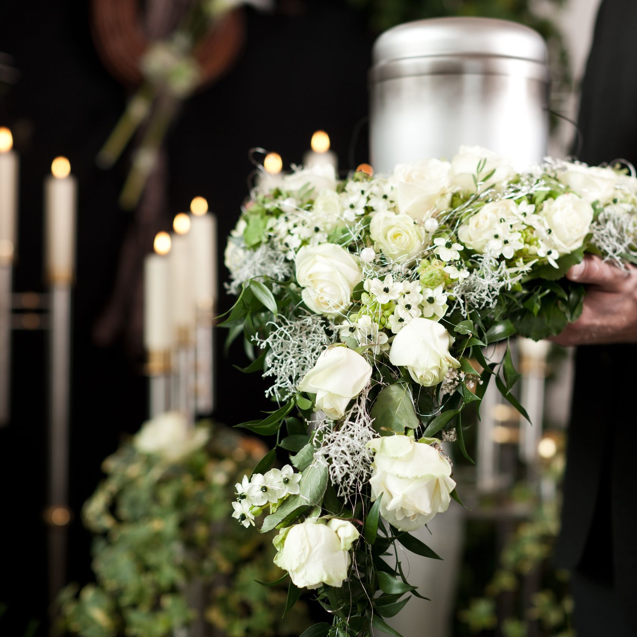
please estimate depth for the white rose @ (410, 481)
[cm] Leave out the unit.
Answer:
91.5
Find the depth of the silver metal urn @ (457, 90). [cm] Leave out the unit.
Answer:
116.2
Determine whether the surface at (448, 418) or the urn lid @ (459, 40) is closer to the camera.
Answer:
surface at (448, 418)
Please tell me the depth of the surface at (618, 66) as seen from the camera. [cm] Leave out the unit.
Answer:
147.4
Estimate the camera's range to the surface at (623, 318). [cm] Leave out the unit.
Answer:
114.8
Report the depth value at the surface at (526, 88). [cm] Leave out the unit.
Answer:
118.2
